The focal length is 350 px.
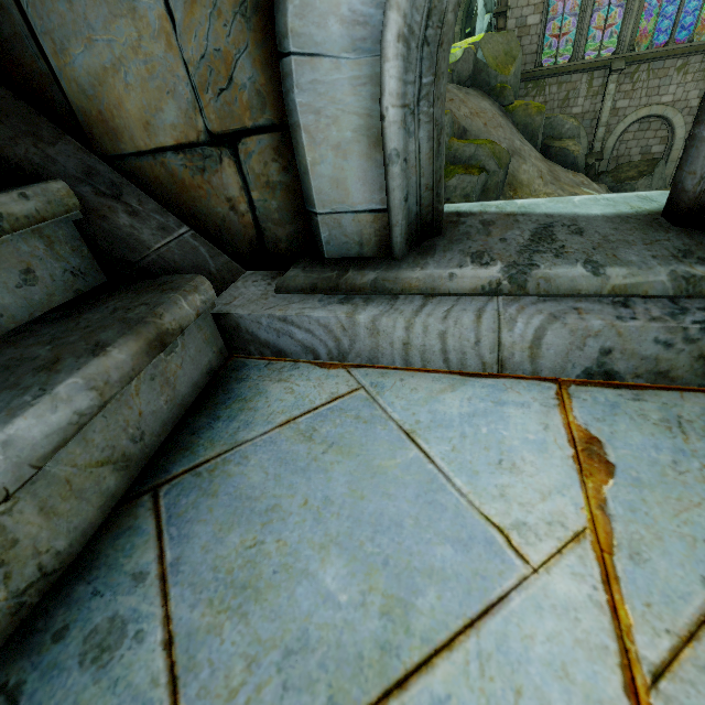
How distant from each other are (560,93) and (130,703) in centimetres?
2882

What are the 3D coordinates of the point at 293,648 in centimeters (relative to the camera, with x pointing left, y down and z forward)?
(8, 41, 48)

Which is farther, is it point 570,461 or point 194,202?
point 194,202

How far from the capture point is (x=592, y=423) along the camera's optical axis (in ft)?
2.32

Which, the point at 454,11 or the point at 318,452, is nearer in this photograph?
the point at 318,452

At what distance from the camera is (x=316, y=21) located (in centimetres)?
77

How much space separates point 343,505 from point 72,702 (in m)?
0.44

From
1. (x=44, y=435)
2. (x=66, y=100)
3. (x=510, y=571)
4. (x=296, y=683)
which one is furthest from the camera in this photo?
(x=66, y=100)

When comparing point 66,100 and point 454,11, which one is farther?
point 66,100

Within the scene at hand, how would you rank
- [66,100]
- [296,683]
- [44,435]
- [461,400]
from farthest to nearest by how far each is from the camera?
[66,100], [461,400], [44,435], [296,683]

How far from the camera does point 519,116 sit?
18.8 m

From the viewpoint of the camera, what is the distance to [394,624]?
1.61ft

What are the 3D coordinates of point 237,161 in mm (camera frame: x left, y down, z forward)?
(343, -570, 1051)

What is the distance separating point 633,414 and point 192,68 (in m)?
1.34

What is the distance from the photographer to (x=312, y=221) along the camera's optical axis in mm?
1085

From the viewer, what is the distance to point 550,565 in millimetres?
520

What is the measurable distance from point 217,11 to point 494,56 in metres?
24.7

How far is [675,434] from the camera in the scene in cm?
66

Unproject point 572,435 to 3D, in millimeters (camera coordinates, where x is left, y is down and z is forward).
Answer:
(-430, 163, 690)

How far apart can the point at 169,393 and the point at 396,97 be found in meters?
0.86

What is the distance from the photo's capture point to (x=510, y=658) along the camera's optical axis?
17.5 inches

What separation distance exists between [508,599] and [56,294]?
118 centimetres

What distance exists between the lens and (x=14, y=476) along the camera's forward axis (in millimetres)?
524
